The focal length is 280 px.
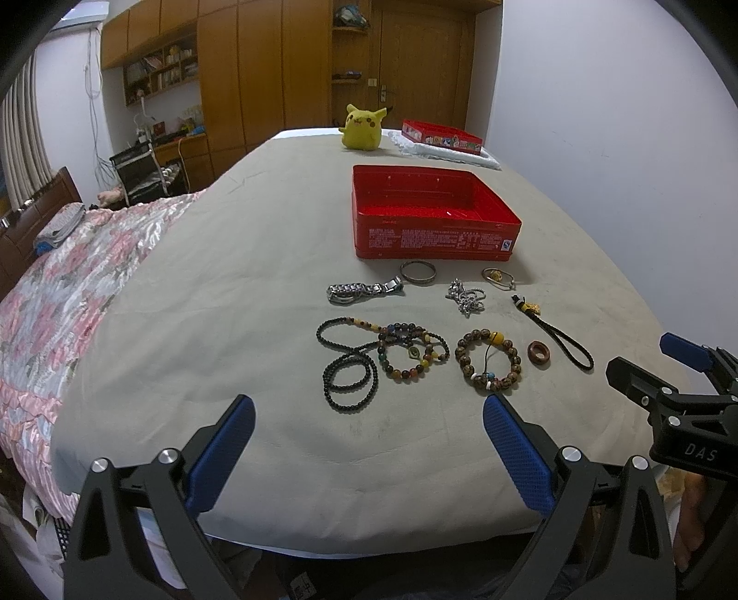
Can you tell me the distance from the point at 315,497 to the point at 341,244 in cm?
33.7

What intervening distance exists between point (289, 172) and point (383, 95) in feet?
7.809

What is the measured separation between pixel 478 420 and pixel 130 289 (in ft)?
1.679

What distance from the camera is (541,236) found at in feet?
1.589

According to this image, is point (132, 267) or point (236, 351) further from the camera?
point (132, 267)

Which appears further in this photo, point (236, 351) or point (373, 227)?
point (373, 227)

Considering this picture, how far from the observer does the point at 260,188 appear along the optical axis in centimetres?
57.6

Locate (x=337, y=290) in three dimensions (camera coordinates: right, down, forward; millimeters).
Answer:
(-35, -27, 323)

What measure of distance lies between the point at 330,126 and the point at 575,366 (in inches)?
94.18

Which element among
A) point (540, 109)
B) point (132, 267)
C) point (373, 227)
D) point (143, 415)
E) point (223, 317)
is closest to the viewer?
point (143, 415)

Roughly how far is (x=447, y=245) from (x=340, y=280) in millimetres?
158

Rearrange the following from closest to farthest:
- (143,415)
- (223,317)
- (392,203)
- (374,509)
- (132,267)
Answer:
(374,509) < (143,415) < (223,317) < (392,203) < (132,267)

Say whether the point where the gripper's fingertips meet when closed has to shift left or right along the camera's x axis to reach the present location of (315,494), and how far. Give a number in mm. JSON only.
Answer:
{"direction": "left", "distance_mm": 40}

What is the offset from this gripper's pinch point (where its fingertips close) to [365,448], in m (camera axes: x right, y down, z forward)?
(-0.003, 0.074, 0.081)

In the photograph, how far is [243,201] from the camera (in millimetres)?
528

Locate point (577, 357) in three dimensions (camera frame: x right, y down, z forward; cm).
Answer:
(25.6, 5.3, 27.4)

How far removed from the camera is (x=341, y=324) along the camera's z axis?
302mm

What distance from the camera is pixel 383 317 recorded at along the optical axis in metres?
0.312

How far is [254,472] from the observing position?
19.0 cm

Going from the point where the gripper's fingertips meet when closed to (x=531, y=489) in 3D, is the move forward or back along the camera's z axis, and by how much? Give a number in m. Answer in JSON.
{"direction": "back", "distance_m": 0.068}

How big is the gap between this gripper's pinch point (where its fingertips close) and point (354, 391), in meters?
0.123

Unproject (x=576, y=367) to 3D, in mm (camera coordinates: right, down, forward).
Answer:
(245, 63, 264)

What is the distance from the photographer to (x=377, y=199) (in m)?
0.527

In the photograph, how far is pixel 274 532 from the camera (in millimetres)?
159

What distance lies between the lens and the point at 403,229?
358 millimetres

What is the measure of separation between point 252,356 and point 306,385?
0.068 m

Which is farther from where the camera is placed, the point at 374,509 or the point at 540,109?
the point at 540,109
